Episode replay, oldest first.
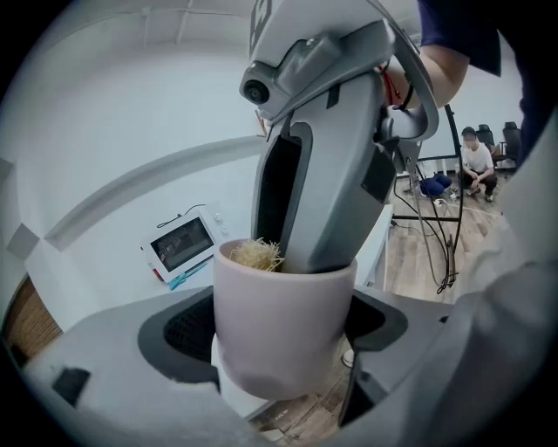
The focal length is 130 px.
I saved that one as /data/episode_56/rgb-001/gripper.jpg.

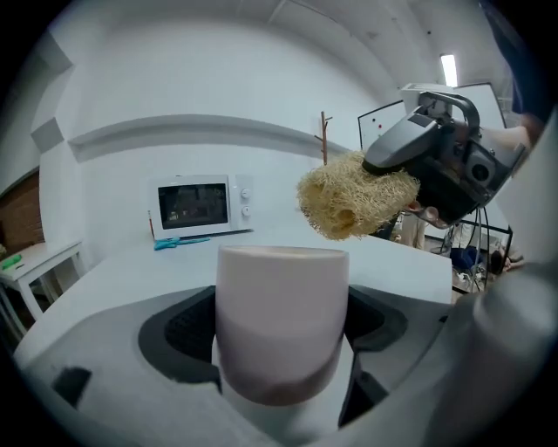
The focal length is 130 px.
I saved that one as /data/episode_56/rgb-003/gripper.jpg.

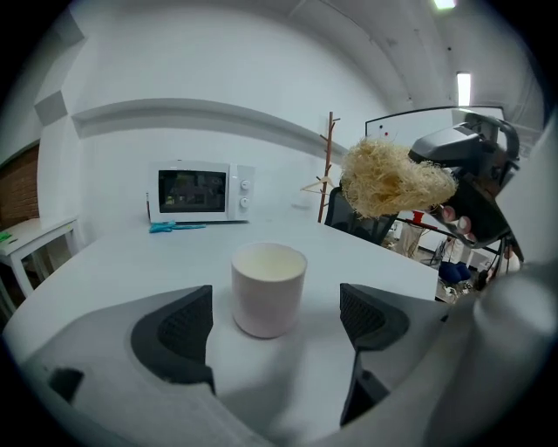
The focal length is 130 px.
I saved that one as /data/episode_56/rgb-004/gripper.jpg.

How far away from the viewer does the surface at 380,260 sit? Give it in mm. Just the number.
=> 328
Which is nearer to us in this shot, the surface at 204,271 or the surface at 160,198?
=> surface at 204,271
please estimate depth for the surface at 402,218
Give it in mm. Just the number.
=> 750
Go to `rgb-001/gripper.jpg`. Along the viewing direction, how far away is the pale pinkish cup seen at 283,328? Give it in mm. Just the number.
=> 35
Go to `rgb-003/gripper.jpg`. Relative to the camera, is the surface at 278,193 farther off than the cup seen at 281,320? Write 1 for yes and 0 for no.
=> 1
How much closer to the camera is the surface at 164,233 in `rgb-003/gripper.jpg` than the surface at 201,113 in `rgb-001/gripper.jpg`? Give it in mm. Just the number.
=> 394
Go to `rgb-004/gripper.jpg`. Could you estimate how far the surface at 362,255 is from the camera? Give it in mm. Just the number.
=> 357
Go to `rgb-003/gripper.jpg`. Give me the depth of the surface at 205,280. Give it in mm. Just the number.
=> 232
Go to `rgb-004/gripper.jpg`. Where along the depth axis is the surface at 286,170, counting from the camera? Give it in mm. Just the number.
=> 1089
